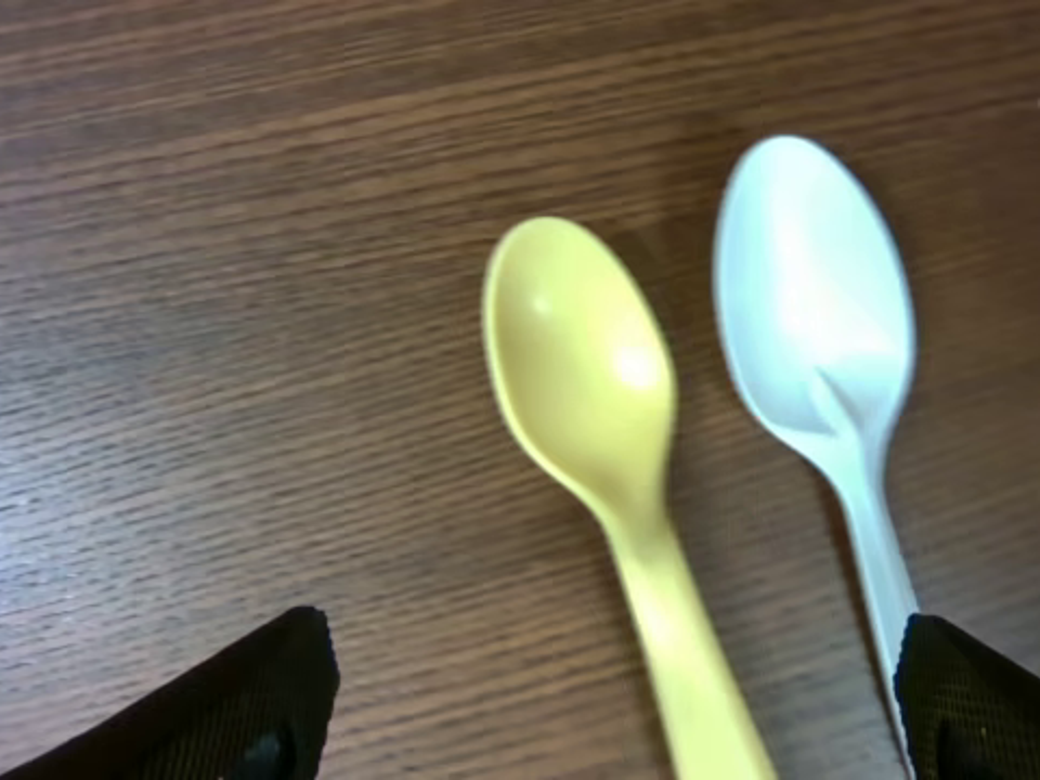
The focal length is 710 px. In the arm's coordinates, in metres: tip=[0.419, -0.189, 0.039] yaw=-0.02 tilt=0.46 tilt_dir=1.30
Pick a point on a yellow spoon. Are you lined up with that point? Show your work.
Yellow spoon: at (570, 334)
Where the gripper would land: (586, 563)
Error right in the picture ≈ -0.004 m
Error up in the picture ≈ 0.045 m
Picture right, in the arm's axes = (cos(yaw), sin(yaw)) = (cos(-0.02), sin(-0.02)) = (1.000, -0.020)
Picture up, in the arm's axes = (-sin(yaw), cos(yaw)) = (0.020, 1.000)
Move = error right × picture right + error up × picture up = -0.004 × (1.000, -0.020) + 0.045 × (0.020, 1.000) = (-0.003, 0.045) m
Goal = tip + move = (0.419, -0.189) + (-0.003, 0.045) = (0.416, -0.144) m
Distance to move = √((-0.003)² + 0.045²) = 0.045 m
Lined up (within 0.02 m)? 0.045 ≥ 0.02, so no
